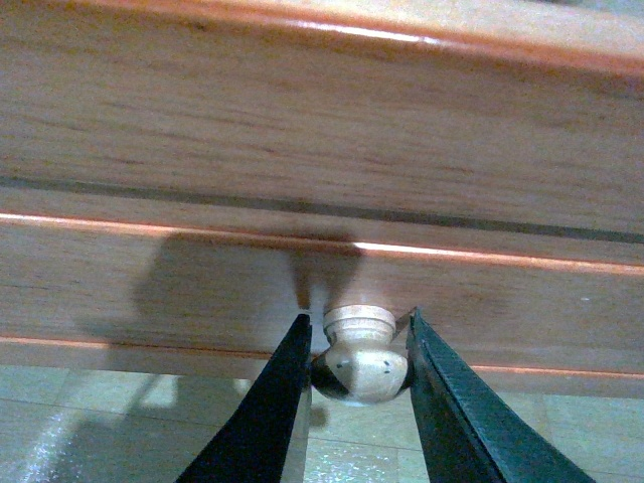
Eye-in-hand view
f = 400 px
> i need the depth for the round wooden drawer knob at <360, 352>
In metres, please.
0.08 m
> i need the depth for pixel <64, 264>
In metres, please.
0.08 m
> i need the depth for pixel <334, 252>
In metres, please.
0.08 m
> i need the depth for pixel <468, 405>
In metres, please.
0.07 m
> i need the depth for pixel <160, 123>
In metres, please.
0.05 m
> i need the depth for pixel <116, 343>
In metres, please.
0.12 m
